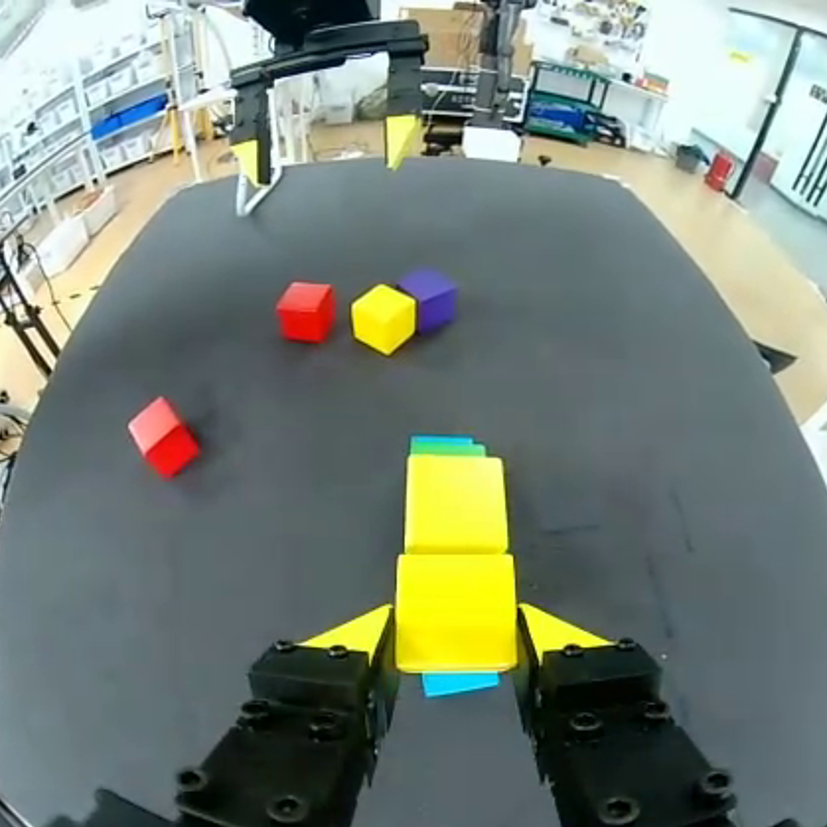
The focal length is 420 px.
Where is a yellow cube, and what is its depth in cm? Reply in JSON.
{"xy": [454, 601], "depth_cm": 10.8}
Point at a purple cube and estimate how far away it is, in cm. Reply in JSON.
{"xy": [429, 287], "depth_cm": 26.4}
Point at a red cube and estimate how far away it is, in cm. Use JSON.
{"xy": [166, 443], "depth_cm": 18.9}
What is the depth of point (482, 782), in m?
0.15
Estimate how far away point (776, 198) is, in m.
2.59
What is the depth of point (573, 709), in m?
0.08
